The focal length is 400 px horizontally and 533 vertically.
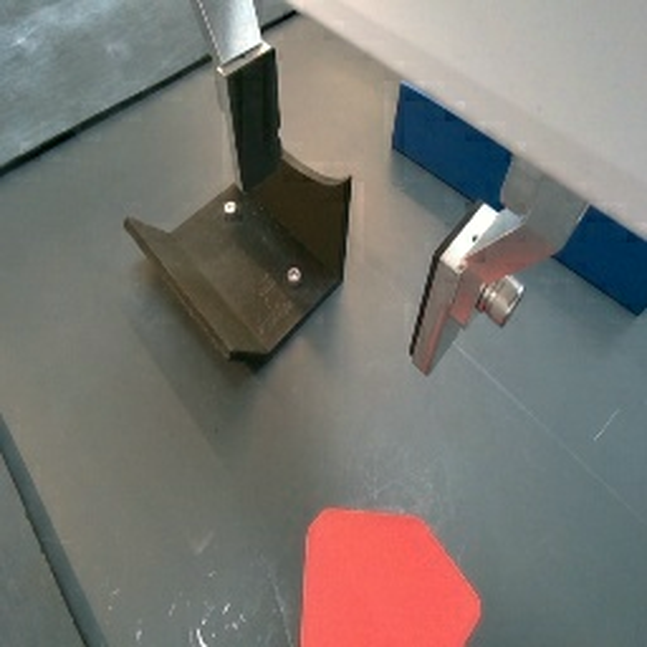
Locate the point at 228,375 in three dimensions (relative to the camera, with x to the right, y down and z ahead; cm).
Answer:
(-5.9, 2.6, 26.6)

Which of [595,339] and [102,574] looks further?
[595,339]

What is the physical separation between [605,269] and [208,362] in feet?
0.976

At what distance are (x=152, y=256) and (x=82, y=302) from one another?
0.075 m

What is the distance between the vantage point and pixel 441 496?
0.765ft

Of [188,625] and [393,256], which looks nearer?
[188,625]

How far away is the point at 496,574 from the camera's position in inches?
8.44

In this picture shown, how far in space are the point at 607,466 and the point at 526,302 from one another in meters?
0.099

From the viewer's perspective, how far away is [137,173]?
35.6 centimetres

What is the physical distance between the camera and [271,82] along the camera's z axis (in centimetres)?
14.2

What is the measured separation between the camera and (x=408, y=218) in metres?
0.336

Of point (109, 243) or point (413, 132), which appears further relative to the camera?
point (413, 132)

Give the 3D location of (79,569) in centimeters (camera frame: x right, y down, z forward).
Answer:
(-12.8, 10.0, 21.2)

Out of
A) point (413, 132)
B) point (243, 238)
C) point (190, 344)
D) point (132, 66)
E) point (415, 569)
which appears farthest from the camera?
point (132, 66)

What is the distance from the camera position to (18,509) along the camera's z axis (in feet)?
0.699

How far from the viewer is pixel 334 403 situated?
25.8cm

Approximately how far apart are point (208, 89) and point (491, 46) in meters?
0.408

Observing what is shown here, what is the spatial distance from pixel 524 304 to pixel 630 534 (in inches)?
4.99

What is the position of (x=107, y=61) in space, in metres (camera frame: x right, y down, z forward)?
(-0.207, -0.195, 0.387)

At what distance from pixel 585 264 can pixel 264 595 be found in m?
0.292

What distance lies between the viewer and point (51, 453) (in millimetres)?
240

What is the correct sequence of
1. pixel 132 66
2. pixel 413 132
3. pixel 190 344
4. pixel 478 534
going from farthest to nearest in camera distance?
1. pixel 132 66
2. pixel 413 132
3. pixel 190 344
4. pixel 478 534

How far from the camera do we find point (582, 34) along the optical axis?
0.188 feet
